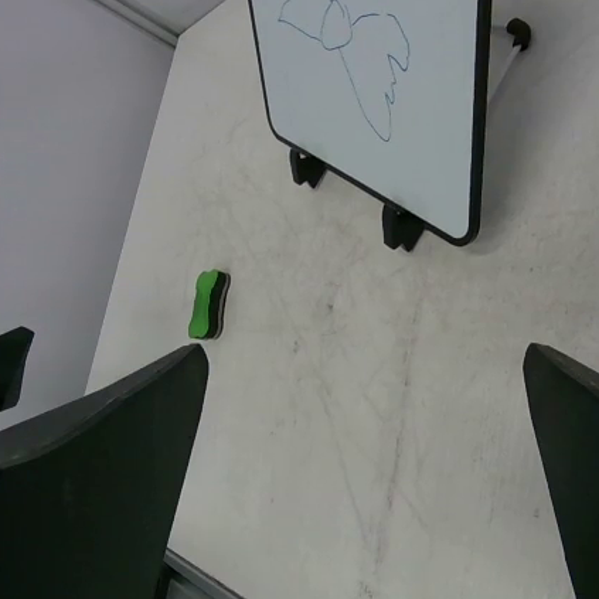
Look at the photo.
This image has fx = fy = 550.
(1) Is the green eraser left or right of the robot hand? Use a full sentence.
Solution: Relative to the gripper, the green eraser is on the left.
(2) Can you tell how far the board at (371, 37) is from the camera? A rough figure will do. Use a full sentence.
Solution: From where the picture was taken, the board is about 34 centimetres away.
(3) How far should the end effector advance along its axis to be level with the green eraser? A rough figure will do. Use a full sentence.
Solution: Only counting the approach direction, the green eraser is forward of the fingertip plane by 29 centimetres.
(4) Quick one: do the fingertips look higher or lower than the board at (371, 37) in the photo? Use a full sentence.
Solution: The fingertips are lower in the photo.
